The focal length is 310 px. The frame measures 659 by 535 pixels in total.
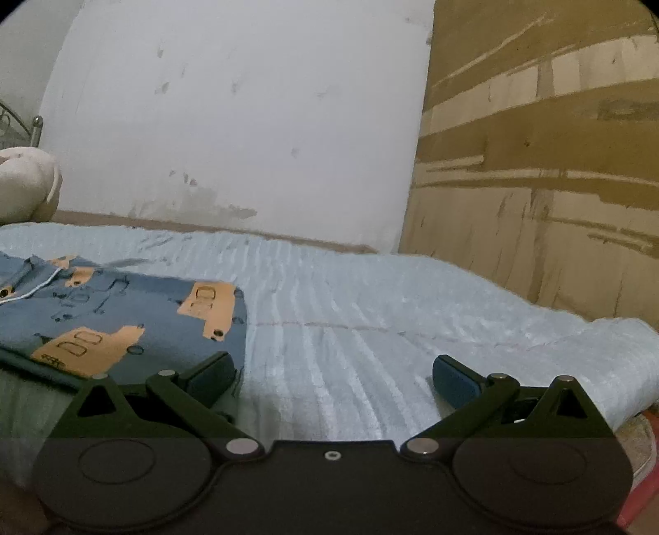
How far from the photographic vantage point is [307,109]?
129.4 cm

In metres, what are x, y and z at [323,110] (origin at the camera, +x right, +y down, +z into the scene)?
(-0.052, -0.825, 1.308)

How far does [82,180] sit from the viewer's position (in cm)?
115.4

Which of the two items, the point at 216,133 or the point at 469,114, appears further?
the point at 216,133

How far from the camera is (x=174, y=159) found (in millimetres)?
1244

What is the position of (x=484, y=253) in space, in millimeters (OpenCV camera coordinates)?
(470, -95, 889)

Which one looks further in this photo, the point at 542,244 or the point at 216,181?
the point at 216,181

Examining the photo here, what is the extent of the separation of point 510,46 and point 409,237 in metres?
0.985

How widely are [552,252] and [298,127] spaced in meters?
1.185

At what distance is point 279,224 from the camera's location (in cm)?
139.6

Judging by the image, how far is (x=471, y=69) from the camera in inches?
39.23

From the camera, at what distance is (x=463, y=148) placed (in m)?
1.050

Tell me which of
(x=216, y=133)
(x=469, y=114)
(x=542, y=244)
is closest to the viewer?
(x=542, y=244)

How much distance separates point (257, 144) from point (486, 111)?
99.7 cm

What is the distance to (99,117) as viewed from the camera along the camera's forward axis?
1.089 metres

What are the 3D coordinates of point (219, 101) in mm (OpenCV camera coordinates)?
(-550, -869, 1212)

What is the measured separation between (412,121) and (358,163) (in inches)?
14.93

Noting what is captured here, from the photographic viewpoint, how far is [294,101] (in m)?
1.275

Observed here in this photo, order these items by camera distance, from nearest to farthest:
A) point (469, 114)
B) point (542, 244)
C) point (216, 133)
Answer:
point (542, 244)
point (469, 114)
point (216, 133)

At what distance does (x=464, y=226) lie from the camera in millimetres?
1007

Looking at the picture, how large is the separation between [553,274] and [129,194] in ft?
5.666

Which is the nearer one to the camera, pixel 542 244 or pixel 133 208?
pixel 542 244

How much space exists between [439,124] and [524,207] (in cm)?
72.4
